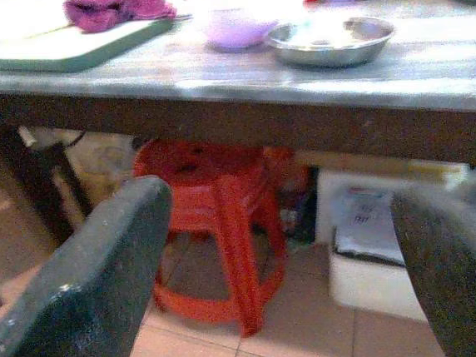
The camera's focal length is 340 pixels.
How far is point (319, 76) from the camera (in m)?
0.38
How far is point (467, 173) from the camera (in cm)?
88.4
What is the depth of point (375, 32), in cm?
43.1
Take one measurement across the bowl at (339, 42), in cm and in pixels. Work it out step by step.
Physical size ≈ 13.0 cm
Endpoints: (274, 48), (389, 38)
Apparent size = √((389 - 274)² + (48 - 38)²) = 115 px
